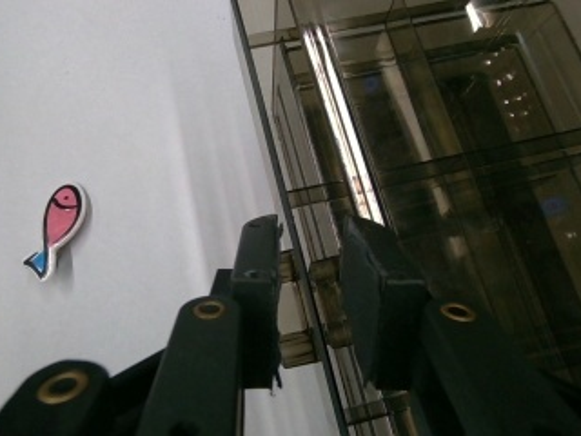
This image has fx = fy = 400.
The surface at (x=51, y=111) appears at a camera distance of 23.1 cm.
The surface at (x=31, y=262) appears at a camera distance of 19.4 cm.
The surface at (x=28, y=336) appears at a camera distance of 19.6 cm.
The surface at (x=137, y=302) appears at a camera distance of 20.3 cm.
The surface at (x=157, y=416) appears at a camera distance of 4.7 cm.
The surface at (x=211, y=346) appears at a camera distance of 6.1 cm.
